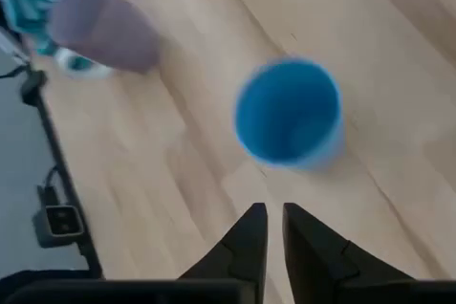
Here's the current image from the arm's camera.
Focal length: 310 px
### hmm, the light-blue cup... left of my hand or right?
Right.

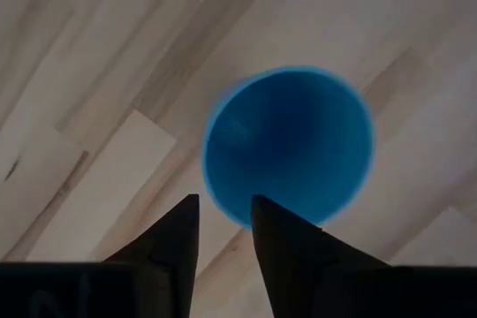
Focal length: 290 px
### hmm, the light-blue cup... left of my hand or right?
Right.

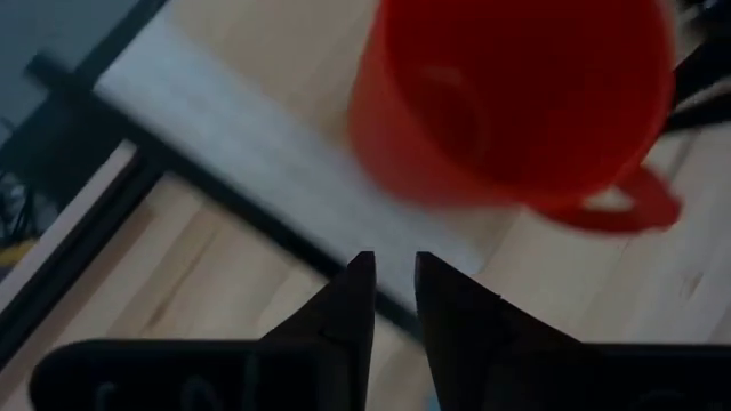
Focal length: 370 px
### hmm, the handle... left of my hand or right?
Right.

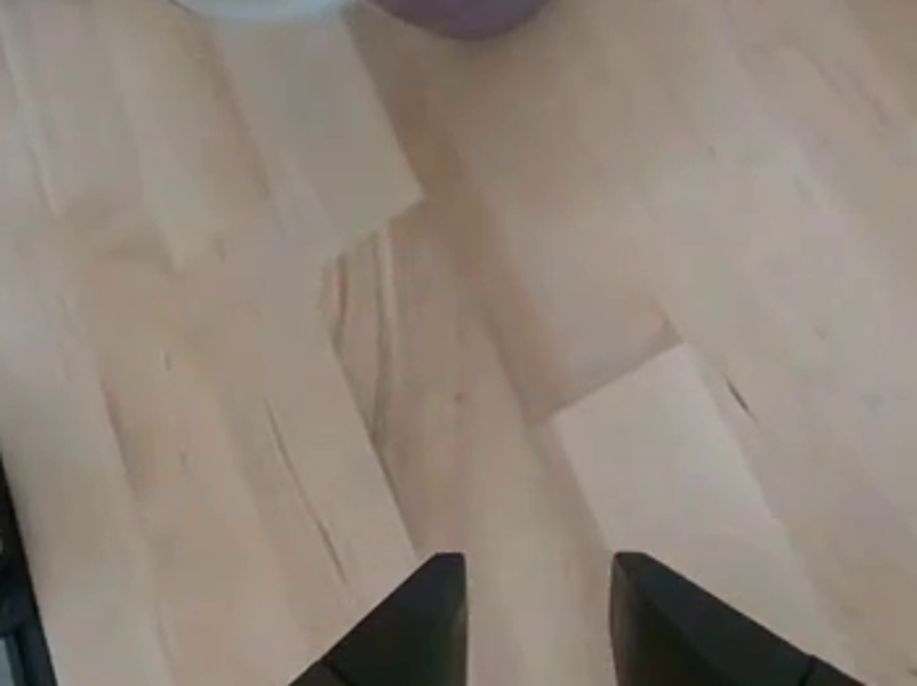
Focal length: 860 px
### hmm, the mug... left of my hand or right?
Left.

